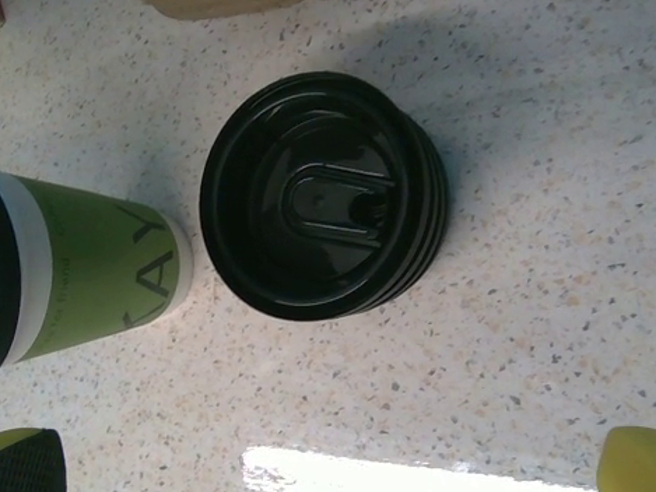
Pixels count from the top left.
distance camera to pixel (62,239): 209 mm.
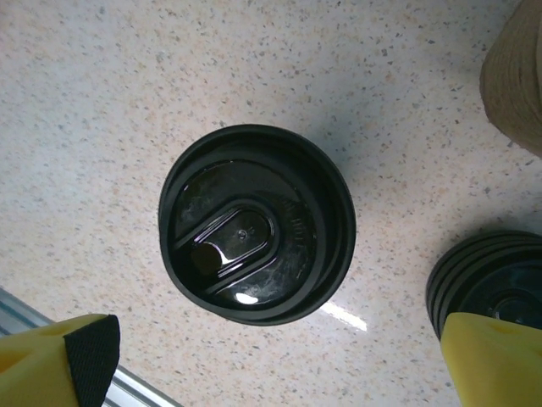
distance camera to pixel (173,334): 299 mm.
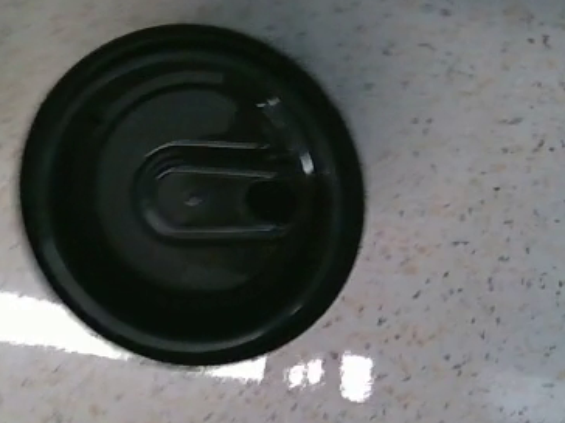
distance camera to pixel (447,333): 238 mm.
